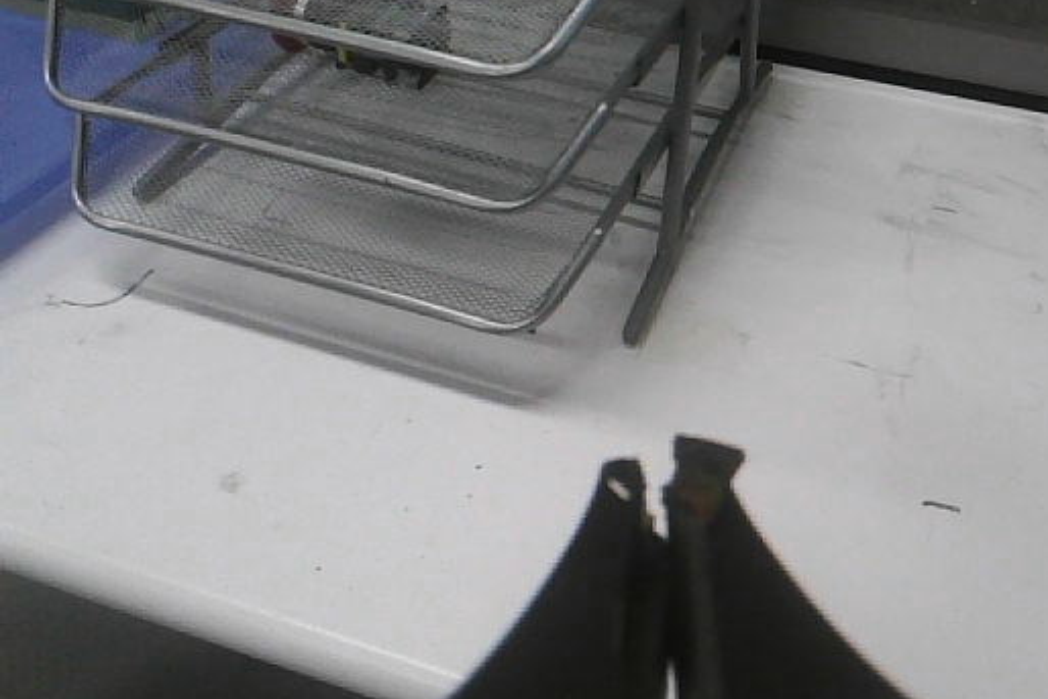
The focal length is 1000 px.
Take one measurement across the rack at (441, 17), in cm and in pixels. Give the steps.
True span ≈ 37.7 cm
Edges: (45, 67), (763, 67)
Apparent span = 763 − 45 = 718 px
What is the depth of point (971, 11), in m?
0.636
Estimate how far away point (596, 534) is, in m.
0.093
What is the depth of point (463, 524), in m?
0.395
